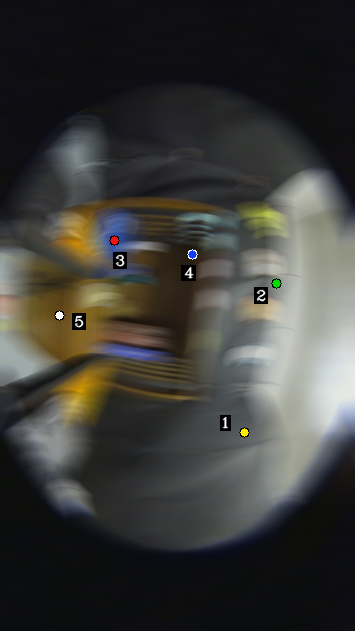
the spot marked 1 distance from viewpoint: 33 inches
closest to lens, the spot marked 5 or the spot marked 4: The spot marked 5
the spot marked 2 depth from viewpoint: 44 inches
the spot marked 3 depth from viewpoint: 16 inches
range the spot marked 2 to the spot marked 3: 58 inches
